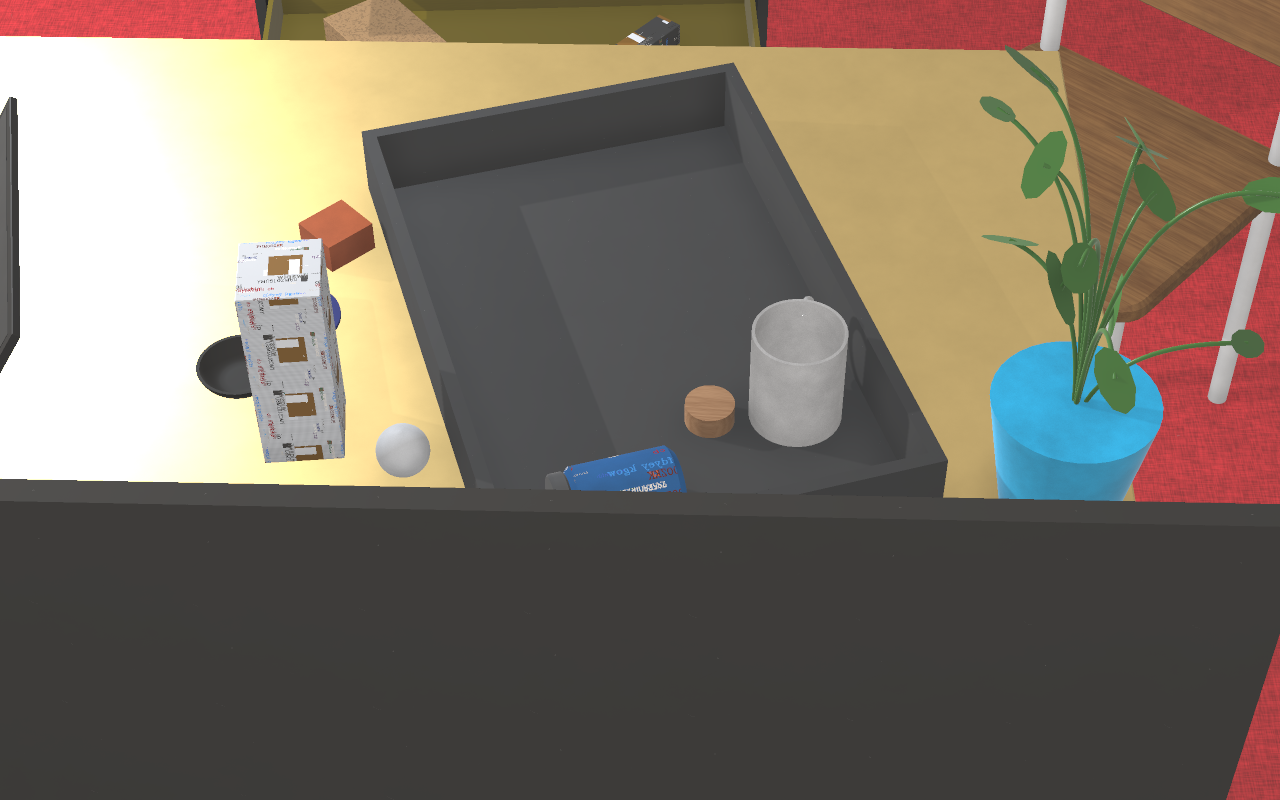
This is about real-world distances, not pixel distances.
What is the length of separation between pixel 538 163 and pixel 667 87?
0.517 feet

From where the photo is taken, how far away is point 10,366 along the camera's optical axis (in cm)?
209.7

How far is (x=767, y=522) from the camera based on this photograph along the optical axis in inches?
56.87

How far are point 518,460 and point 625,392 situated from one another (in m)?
0.131

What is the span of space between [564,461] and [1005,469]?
0.402 m

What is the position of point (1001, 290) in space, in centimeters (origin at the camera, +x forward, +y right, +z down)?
(216.3, 35.9, -10.9)

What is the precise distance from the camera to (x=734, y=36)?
3.512 metres

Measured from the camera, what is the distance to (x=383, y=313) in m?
2.146

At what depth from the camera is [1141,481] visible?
317.5 centimetres

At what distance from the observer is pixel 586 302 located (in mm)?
2151

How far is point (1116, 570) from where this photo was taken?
1468 millimetres

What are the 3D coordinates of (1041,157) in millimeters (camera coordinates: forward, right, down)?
(1718, 317, -191)

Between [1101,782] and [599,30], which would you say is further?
[599,30]

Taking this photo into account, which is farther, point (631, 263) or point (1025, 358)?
point (631, 263)

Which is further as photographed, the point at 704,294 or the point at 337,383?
the point at 704,294

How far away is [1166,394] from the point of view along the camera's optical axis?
3.300 metres

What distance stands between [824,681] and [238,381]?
757mm
